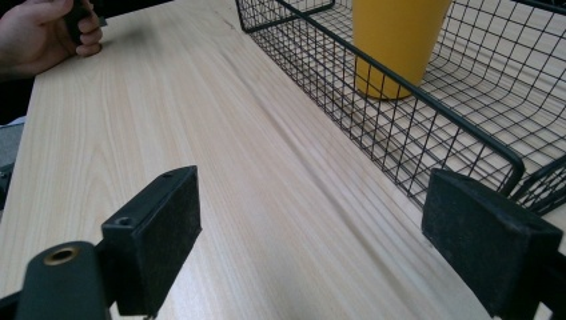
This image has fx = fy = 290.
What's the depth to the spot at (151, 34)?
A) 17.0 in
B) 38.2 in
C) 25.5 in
A)
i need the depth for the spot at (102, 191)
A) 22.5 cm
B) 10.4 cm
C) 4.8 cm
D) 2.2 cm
A)
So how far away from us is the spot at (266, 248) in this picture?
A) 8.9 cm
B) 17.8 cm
B)
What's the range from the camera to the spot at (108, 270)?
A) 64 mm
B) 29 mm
A)
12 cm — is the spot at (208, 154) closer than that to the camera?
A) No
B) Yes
A)
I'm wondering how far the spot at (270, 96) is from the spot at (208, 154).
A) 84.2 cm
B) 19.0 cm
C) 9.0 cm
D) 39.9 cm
C)
